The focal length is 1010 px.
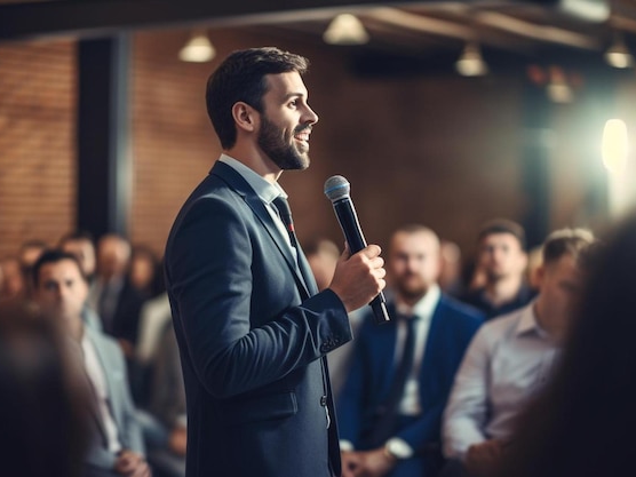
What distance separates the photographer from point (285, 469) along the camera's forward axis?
5.84 ft

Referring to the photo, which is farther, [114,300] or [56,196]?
[56,196]

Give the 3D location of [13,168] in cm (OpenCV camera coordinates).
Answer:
(-263, -60, 868)

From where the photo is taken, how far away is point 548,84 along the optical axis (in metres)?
12.3

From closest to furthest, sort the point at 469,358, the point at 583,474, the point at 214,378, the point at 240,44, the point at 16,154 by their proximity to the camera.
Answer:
the point at 583,474
the point at 214,378
the point at 469,358
the point at 16,154
the point at 240,44

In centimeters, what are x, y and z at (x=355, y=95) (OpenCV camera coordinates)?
(49, -189, 1337)

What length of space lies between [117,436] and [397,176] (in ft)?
34.5

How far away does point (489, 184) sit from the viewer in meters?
13.6

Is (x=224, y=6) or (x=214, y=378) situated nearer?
(x=214, y=378)

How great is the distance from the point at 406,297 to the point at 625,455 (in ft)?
10.5

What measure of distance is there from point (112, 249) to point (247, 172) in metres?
5.18

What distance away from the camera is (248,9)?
5410 millimetres

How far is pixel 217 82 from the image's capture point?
1.90m

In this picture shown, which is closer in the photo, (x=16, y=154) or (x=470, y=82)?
(x=16, y=154)

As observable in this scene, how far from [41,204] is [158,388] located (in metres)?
4.64

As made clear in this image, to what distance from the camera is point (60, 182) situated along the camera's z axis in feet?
30.0

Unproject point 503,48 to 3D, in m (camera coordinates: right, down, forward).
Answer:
(2.17, -2.22, 11.83)

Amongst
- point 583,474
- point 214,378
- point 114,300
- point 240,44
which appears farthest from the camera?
point 240,44

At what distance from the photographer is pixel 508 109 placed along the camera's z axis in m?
13.6

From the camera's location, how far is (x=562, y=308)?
125 inches

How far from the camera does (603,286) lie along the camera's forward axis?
2.73ft

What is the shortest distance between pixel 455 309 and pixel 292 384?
205 centimetres

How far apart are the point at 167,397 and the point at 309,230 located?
7.75 m
